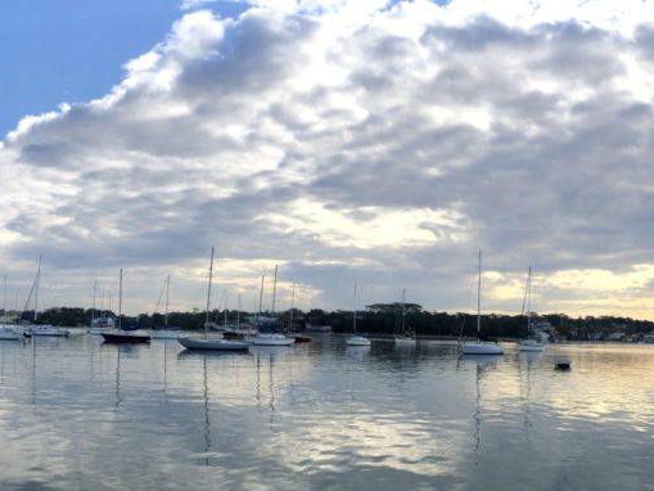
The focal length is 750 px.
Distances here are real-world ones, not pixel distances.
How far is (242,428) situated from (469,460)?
29.9 ft

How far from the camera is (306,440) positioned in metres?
26.4

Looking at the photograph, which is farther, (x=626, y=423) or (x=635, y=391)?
(x=635, y=391)

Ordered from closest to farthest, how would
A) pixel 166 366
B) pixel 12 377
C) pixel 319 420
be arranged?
pixel 319 420 < pixel 12 377 < pixel 166 366

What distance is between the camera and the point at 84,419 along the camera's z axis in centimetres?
2943

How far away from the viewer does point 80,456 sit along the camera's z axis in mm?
22050

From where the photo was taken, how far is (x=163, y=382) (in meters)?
47.7

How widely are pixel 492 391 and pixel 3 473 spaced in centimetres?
3541

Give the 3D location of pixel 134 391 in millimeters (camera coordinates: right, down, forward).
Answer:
(-10577, 8022, 40886)

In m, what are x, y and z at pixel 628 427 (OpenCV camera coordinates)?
(13.08, 7.91, 33.37)

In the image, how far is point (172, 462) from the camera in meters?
22.0

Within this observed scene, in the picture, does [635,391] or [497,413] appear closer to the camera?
[497,413]

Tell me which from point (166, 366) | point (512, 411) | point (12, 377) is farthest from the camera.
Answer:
point (166, 366)

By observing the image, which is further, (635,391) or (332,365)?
(332,365)

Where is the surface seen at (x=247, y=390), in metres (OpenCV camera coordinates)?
(-4.69, 8.50, 44.04)

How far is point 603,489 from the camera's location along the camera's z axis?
20906mm

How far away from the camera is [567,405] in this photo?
41594 mm

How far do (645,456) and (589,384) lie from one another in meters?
33.0

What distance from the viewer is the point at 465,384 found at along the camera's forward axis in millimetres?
53640

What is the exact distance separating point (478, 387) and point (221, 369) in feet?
69.4

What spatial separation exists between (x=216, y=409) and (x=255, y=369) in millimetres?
28773

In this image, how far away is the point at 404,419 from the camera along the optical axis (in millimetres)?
32689

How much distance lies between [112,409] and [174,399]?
17.7 feet
